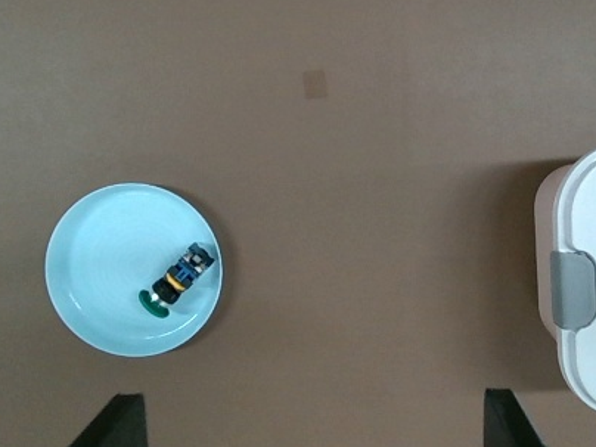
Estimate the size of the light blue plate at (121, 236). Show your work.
Real span ≈ 18.3 cm
Opposite edges: (46, 269), (222, 269)
Apparent span = 222 − 46 = 176 px
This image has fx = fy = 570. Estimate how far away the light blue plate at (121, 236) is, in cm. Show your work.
Distance from the camera = focal length × real span ÷ apparent span = 570 × 18.3 ÷ 176 = 59.3 cm
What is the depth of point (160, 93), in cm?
60.5
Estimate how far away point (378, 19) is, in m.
0.607
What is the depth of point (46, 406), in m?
0.621
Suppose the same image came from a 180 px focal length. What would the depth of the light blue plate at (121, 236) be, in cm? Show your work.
Distance from the camera = focal length × real span ÷ apparent span = 180 × 18.3 ÷ 176 = 18.7 cm
